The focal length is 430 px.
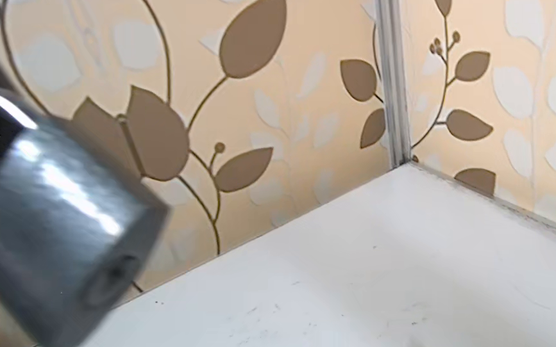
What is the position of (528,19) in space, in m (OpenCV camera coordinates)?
(0.345, -0.204, 0.545)

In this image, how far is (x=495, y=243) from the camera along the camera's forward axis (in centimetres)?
57.3

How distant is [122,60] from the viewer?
659mm

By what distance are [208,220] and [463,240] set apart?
0.427 meters

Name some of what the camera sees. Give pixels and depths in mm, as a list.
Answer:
- dark grey padlock (61, 232): 86 mm

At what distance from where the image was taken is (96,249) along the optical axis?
0.083 meters

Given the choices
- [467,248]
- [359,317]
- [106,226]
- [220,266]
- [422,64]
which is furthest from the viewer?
[422,64]

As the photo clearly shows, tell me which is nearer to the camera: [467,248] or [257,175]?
[467,248]

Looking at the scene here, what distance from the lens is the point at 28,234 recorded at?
0.089 meters

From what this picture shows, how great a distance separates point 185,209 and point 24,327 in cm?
67.4

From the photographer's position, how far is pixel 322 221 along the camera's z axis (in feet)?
2.415

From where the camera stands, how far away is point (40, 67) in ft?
2.056

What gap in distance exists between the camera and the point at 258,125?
770 millimetres

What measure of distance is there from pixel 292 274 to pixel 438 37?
44.7cm

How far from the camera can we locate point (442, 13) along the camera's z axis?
69.0cm

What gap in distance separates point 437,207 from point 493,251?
5.65 inches

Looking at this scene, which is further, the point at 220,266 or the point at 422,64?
the point at 422,64

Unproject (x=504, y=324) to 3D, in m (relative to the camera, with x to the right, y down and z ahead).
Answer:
(0.261, 0.165, 0.449)
